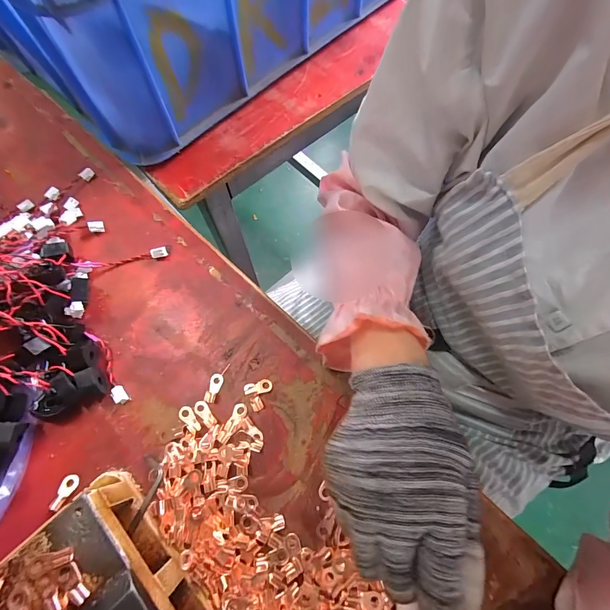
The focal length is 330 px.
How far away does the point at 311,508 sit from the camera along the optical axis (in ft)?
0.87

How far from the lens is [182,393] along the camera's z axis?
298 mm

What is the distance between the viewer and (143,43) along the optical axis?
316 mm

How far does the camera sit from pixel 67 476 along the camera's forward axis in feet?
0.89

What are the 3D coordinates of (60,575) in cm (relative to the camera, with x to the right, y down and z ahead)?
(-14.8, 16.4, 19.8)

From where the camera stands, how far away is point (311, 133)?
45.7 centimetres

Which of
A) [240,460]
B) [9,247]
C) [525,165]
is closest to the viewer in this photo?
[525,165]

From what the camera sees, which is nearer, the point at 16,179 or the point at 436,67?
the point at 436,67

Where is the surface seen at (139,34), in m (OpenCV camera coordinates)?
(-0.155, -0.254, 0.306)

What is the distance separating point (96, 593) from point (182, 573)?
62mm

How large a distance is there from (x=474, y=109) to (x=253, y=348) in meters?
0.25

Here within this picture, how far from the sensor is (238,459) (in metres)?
0.28

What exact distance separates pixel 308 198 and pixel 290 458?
1.04m

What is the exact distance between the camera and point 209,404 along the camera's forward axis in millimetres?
293

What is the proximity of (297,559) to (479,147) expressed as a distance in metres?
0.32

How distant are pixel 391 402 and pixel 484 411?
0.24 meters

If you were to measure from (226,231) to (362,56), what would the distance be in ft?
1.05

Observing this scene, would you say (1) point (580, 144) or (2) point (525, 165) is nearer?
(1) point (580, 144)

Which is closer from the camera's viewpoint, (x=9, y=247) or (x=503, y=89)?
(x=503, y=89)

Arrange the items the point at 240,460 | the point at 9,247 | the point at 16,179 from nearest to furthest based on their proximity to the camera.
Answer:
the point at 240,460 < the point at 9,247 < the point at 16,179

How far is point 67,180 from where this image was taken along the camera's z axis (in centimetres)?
37.4

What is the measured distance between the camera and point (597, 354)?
19.7 centimetres

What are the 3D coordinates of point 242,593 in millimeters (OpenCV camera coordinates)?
(-46, 211, 239)
